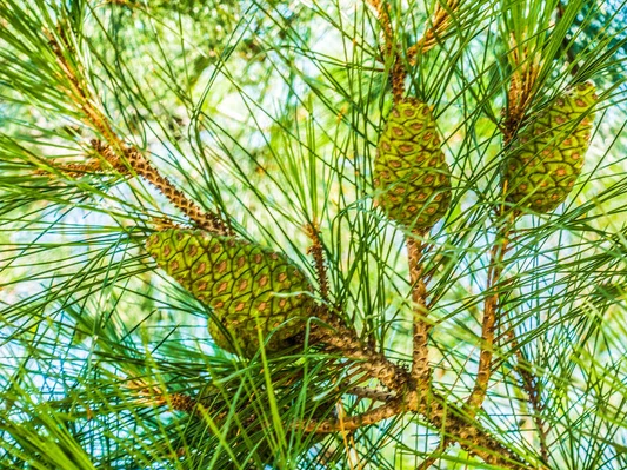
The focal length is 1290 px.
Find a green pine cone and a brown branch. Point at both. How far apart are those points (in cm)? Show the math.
Green pine cone: pixel (237, 286), depth ≈ 60.8 cm
Brown branch: pixel (120, 149), depth ≈ 65.7 cm
Offset in the image plane ≈ 9.3 cm
Depth offset = 65.7 - 60.8 = 4.9 cm
Distance = √(offset in the image plane² + depth offset²) = √(9.3² + 4.9²) = 10.5 cm
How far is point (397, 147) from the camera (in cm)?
62.3
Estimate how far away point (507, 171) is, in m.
0.664
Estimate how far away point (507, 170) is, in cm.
66.4
